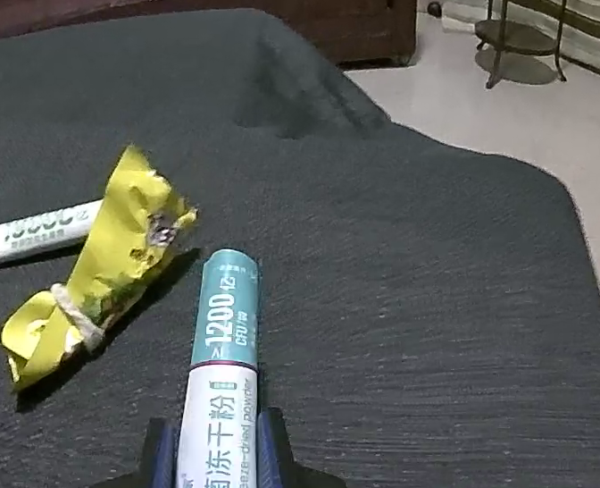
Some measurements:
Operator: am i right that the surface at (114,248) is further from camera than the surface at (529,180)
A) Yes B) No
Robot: B
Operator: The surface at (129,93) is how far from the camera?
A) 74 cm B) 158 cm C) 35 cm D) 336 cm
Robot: C
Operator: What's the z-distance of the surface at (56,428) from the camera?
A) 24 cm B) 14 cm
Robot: B
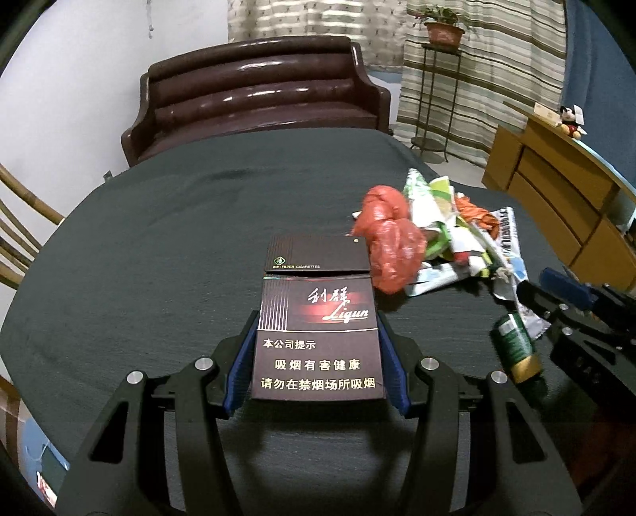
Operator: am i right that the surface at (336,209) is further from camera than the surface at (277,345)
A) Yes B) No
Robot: A
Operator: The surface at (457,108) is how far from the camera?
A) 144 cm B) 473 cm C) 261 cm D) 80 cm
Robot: A
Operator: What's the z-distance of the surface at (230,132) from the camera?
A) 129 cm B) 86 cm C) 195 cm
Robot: A
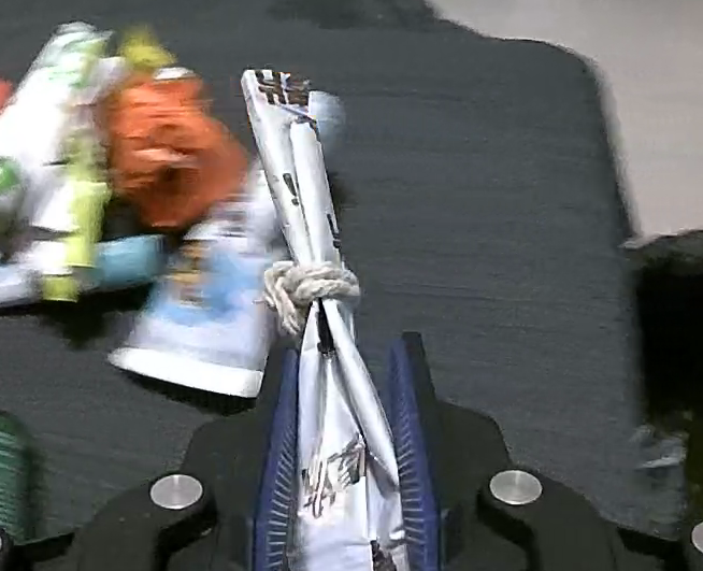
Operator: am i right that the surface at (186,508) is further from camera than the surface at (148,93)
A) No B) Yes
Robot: A
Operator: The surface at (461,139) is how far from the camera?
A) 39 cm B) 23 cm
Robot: B
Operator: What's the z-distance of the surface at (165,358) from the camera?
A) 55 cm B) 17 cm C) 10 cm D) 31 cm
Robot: B
